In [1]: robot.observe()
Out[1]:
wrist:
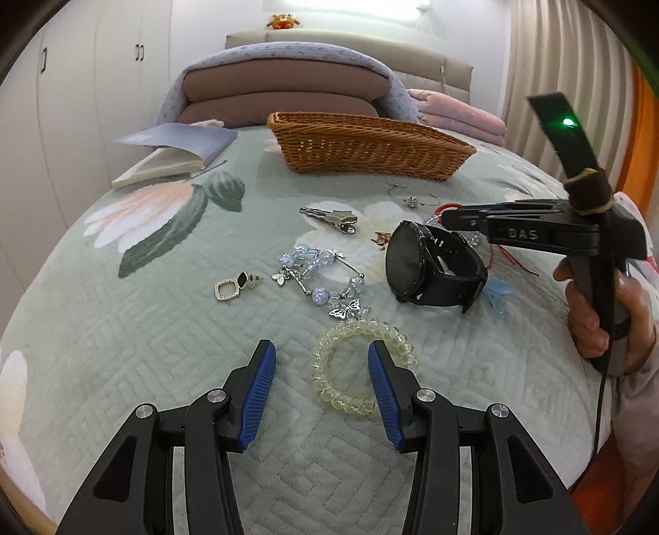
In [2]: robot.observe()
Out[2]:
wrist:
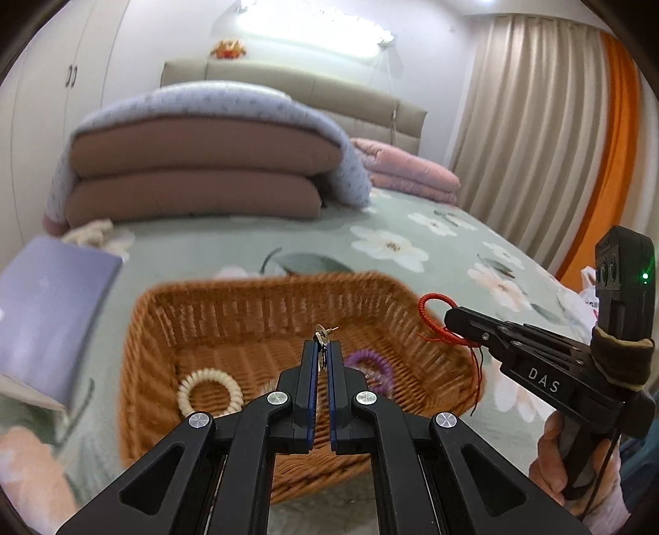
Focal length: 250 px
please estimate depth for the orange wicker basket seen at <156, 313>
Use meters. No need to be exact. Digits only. 0.19
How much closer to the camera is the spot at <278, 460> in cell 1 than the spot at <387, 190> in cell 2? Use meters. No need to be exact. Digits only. 1.08
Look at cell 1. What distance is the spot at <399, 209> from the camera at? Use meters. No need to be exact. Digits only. 0.24
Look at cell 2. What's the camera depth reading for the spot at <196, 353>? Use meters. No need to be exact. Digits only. 0.21
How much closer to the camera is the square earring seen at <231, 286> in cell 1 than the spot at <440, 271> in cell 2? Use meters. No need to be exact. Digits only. 0.36
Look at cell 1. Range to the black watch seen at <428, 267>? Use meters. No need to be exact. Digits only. 0.12
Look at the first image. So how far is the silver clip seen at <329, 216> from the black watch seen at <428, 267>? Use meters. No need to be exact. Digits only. 0.10
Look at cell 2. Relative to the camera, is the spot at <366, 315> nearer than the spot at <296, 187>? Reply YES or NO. YES
